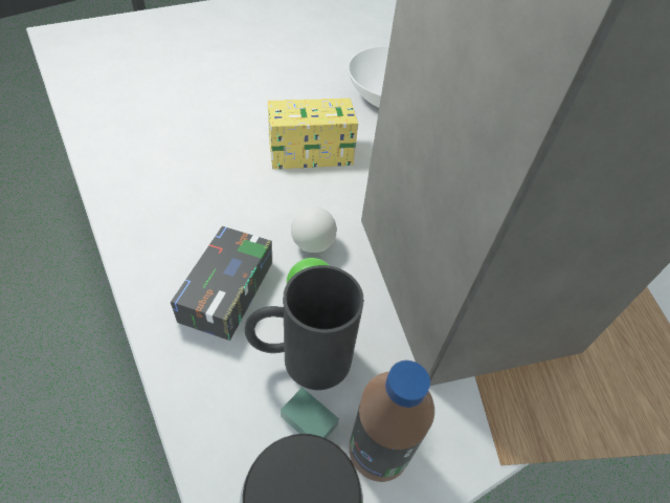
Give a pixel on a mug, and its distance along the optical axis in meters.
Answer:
(317, 308), 0.495 meters

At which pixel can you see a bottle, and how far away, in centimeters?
(392,421), 34.8 centimeters

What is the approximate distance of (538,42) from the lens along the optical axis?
0.254 m

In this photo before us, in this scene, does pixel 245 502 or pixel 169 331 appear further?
pixel 169 331

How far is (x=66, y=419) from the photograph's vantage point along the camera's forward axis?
1.148 metres

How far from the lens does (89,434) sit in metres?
1.130

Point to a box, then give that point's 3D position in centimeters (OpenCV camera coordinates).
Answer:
(312,132), at (-3.1, -16.3, 65.8)

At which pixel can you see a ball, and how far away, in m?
[313,230], 0.560 m

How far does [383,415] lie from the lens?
0.351 m

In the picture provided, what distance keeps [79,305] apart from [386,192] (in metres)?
1.158

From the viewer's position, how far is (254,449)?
44.4cm

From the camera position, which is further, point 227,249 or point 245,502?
point 227,249

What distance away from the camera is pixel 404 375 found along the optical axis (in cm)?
33.9

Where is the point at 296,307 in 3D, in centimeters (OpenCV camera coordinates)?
(-3.8, 5.5, 47.4)

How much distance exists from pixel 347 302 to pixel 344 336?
0.056 meters

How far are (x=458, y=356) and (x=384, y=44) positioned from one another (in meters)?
0.727

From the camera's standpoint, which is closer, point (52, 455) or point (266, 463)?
point (266, 463)

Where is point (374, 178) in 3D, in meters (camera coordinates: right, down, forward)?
(0.046, -0.085, 0.559)

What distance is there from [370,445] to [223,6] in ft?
3.186

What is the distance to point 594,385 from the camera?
1.671 ft

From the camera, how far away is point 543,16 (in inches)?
9.73
